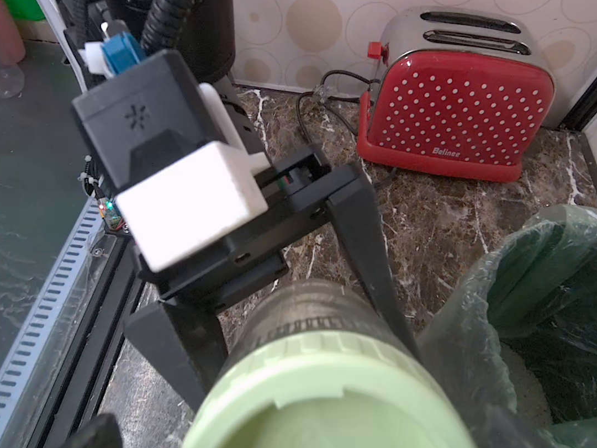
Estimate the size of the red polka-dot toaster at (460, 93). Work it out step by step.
True size: about 24.0 cm
Edges: (381, 81), (548, 108)
Size in the image = sqrt((548 - 381)^2 + (108 - 81)^2) = 169 px
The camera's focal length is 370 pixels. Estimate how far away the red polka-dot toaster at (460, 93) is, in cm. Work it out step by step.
Depth = focal length * true size / size in the image = 370 * 24.0 / 169 = 52.5 cm
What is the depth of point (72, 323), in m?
0.481
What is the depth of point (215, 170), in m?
0.092
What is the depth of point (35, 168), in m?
0.601
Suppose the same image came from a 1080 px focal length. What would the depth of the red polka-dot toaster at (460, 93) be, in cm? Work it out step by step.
Depth = focal length * true size / size in the image = 1080 * 24.0 / 169 = 153.4 cm
